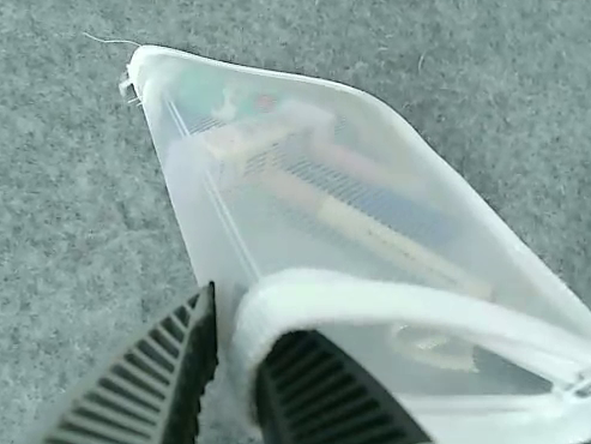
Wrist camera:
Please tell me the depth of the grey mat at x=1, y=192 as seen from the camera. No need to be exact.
27 cm or so.
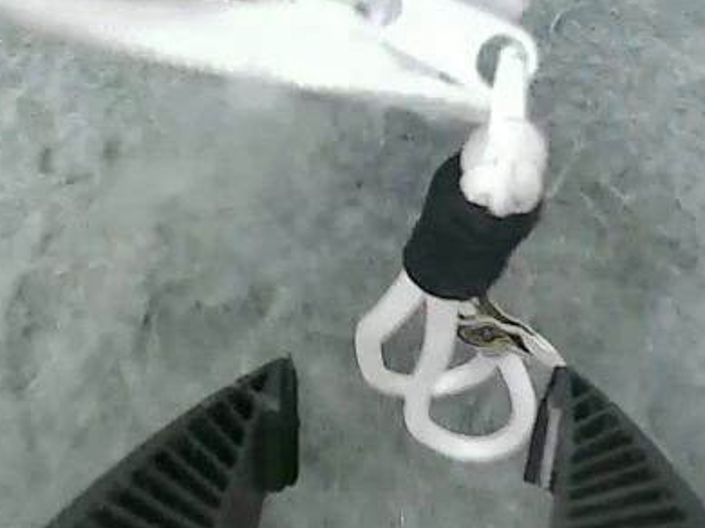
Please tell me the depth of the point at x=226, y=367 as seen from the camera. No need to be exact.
26 cm or so.
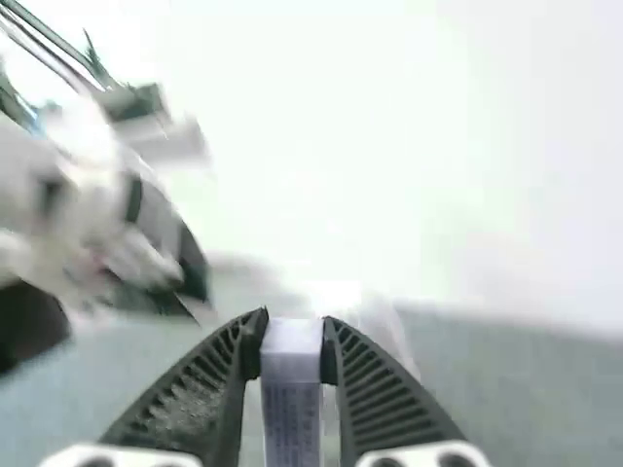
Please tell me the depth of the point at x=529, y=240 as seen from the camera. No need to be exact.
48 cm or so.
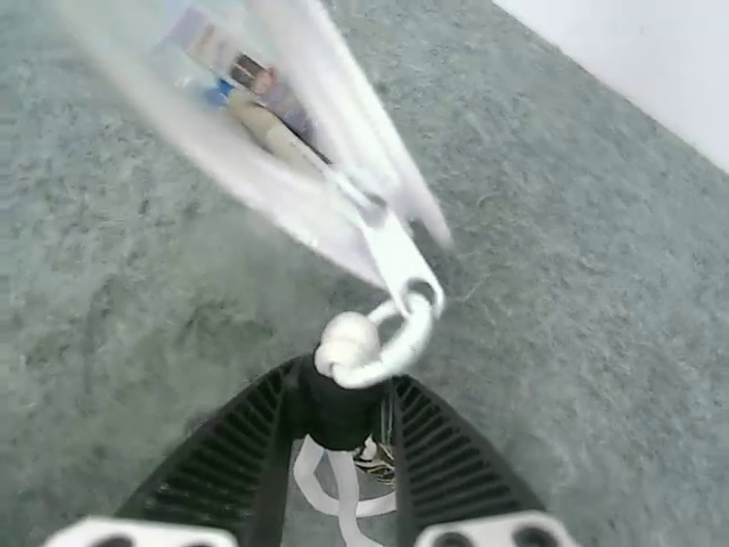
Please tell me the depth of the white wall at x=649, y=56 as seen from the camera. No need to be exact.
37 cm or so.
